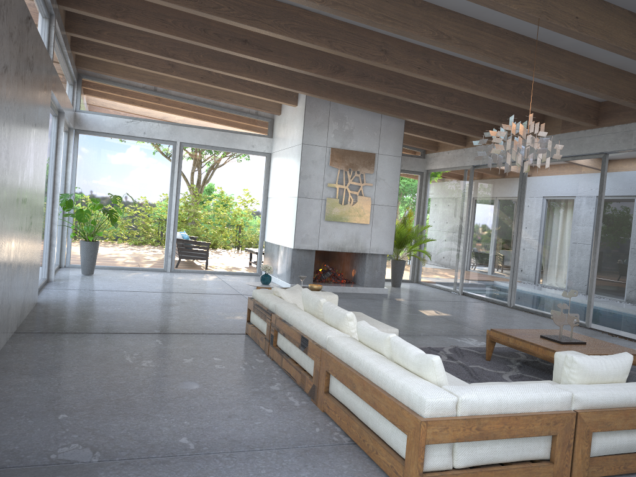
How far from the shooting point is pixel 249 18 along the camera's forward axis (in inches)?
258

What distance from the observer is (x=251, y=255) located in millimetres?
11986

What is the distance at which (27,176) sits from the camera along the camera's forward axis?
5.48 m

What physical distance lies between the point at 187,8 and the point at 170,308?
12.3ft

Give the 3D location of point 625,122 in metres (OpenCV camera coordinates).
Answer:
(4.49, -1.70, 8.06)

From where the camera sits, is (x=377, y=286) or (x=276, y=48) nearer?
(x=276, y=48)

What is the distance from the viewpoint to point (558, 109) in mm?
8228

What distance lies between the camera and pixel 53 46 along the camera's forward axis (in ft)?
22.1

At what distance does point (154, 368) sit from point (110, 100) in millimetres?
7787

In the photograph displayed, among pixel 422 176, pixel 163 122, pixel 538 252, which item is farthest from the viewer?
pixel 422 176

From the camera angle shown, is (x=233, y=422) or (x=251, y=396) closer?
(x=233, y=422)

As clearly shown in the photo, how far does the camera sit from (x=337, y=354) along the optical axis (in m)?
3.77

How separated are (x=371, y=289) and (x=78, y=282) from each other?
5.21 m

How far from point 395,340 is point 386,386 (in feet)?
1.26

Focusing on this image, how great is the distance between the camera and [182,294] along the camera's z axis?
8.56m

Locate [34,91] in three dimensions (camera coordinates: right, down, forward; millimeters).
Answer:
(-2868, -1486, 5572)

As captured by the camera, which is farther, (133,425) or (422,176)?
(422,176)

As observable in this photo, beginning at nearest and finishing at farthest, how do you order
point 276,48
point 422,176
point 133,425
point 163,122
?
point 133,425, point 276,48, point 163,122, point 422,176

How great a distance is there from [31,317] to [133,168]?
17.9 feet

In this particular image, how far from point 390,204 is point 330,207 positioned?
4.17 feet

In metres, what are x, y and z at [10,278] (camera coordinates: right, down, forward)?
(-2.78, 0.36, 4.99)

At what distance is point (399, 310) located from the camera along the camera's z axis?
8.84 meters

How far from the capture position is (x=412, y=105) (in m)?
10.0
